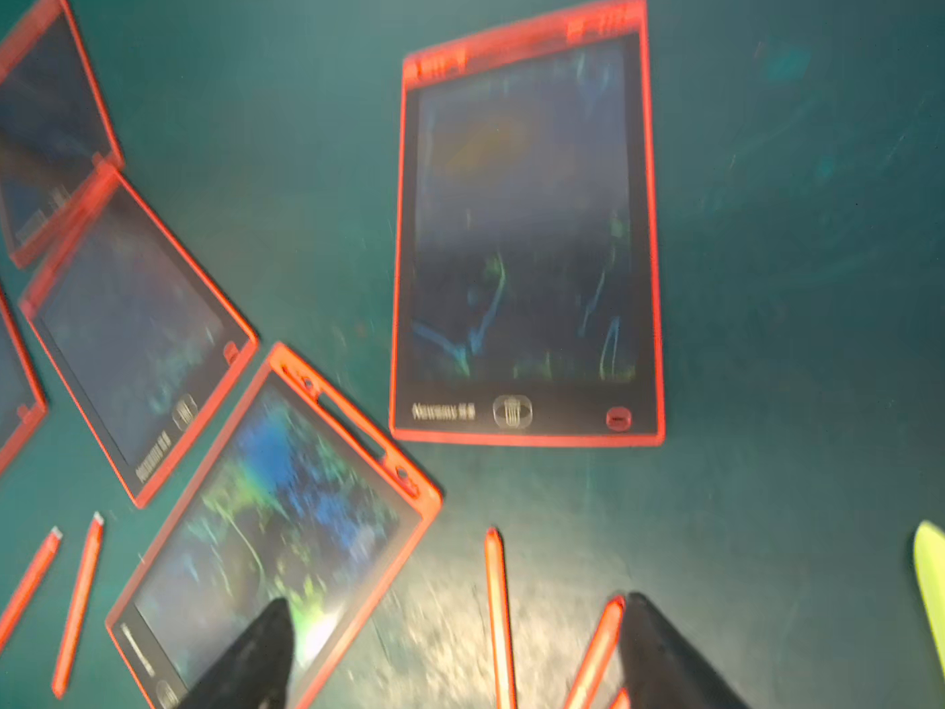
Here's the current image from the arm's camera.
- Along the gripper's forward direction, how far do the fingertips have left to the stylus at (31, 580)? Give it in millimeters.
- 182 millimeters.
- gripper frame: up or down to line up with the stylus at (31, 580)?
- Down.
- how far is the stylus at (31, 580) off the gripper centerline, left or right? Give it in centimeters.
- Left 33 centimeters.
